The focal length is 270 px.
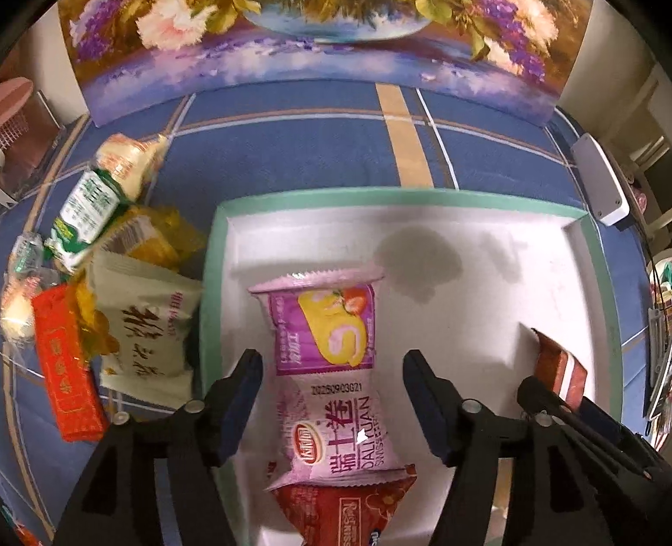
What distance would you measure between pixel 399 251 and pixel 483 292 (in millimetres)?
61

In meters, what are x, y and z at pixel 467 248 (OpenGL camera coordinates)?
(0.087, 0.017, -0.159)

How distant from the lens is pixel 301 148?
181 mm

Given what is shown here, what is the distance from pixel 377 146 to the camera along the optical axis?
186 mm

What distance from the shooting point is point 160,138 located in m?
0.153

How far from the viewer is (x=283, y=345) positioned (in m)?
0.101

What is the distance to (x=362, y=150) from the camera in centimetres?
18.4

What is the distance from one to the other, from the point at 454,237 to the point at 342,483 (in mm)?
155

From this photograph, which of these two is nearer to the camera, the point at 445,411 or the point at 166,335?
the point at 445,411

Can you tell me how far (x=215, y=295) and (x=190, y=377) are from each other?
4.9 cm

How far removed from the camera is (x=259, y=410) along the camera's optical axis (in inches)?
4.77

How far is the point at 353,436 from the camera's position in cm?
8.9

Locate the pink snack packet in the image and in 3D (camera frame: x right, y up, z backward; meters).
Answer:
[327, 378], at (-0.003, -0.040, -0.095)

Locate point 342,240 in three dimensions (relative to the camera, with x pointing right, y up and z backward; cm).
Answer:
(0.4, 1.9, -15.4)

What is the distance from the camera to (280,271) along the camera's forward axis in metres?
0.146

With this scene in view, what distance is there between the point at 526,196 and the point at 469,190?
67 millimetres

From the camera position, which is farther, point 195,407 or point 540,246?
point 540,246

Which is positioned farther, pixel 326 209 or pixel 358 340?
pixel 326 209

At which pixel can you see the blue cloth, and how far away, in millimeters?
(310, 152), 180 millimeters
